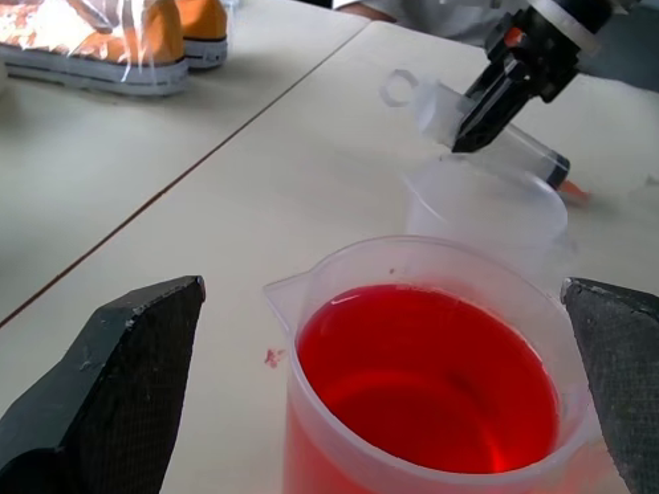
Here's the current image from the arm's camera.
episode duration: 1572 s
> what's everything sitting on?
A white tabletop
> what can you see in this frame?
A clear plastic beaker of red liquid, another translucent container, a syringe-like tube, orange shoes in clear plastic, part of another robot arm and a bit of a person.
> Tell me by how much the red cup at (428, 401) is farther from the camera than point (630, 299).
About 11.8 cm
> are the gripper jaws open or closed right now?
The jaws are open, one on each side of the view.
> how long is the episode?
The episode is 1572 s long.
